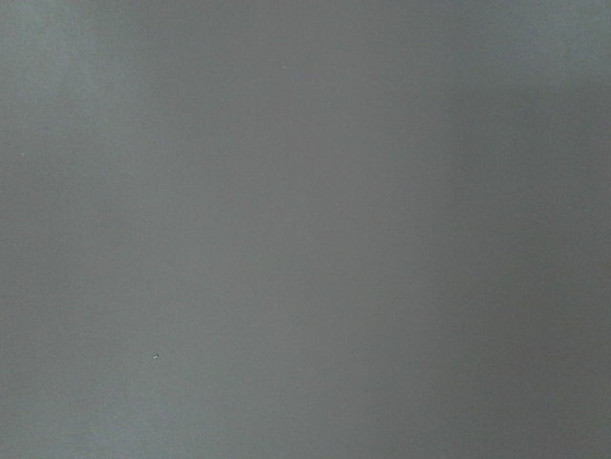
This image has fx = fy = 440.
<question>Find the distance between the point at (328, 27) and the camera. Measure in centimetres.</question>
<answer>approx. 37.5 centimetres</answer>
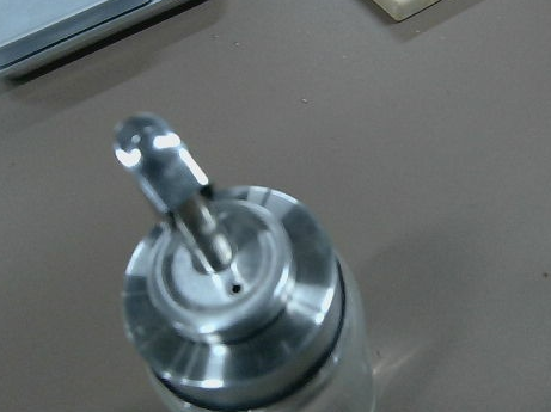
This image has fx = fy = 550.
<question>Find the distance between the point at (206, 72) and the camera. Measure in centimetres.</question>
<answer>approx. 40.7 centimetres</answer>
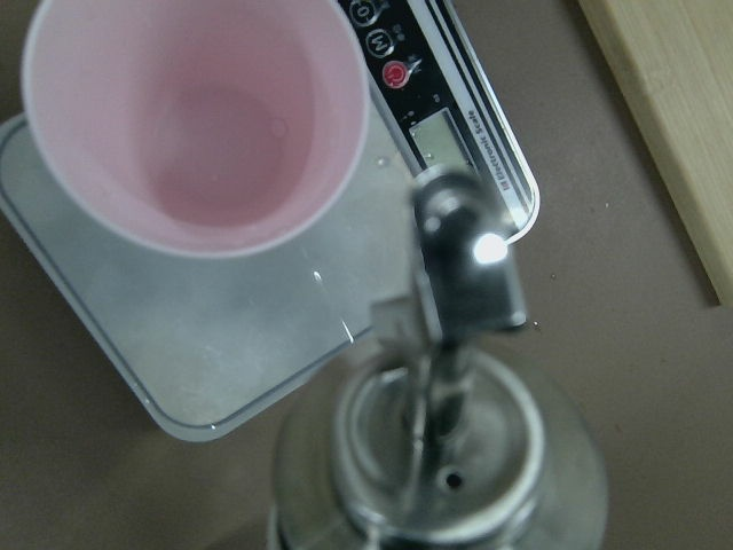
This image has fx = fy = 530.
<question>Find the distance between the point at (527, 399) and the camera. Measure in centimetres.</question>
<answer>approx. 15.1 centimetres</answer>
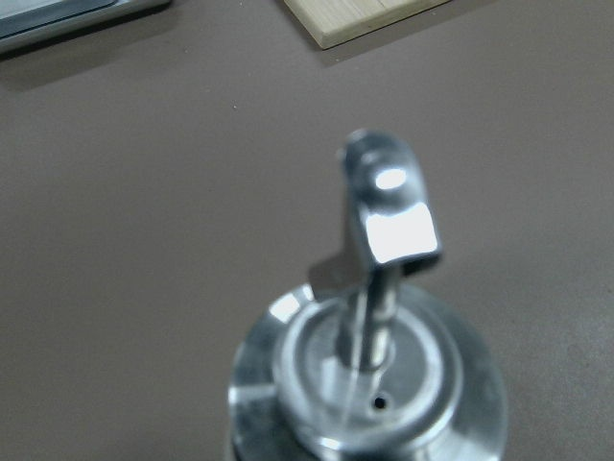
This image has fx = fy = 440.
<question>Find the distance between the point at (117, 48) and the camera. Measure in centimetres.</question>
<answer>approx. 39.5 centimetres</answer>
